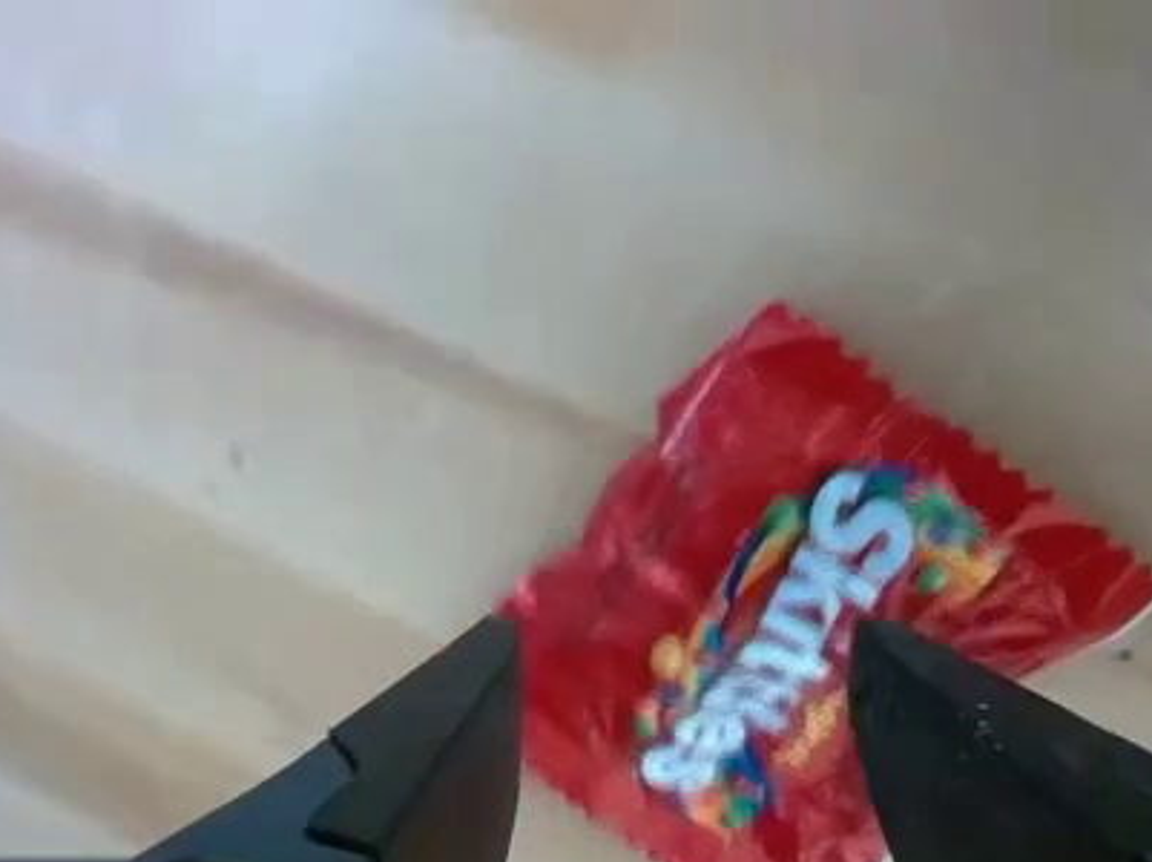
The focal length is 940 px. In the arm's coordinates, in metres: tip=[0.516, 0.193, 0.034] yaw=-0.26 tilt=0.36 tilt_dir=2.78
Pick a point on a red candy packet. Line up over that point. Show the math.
Red candy packet: at (811, 512)
Spot straight below the gripper: (755, 603)
Offset right in the picture ~ 0.006 m
Offset up in the picture ~ 0.013 m
Picture right, in the arm's axes = (cos(yaw), sin(yaw)) = (cos(-0.26), sin(-0.26)) = (0.966, -0.257)
Picture up, in the arm's axes = (-sin(yaw), cos(yaw)) = (0.257, 0.966)
Move = offset right * picture right + offset up * picture up = 0.006 * (0.966, -0.257) + 0.013 * (0.257, 0.966) = (0.009, 0.011) m
New position = tip + move = (0.516, 0.193) + (0.009, 0.011) = (0.525, 0.204) m
Length of the move = sqrt(0.009**2 + 0.011**2) = 0.014 m
Lined up already (within 0.02 m)? 0.014 < 0.02, so yes
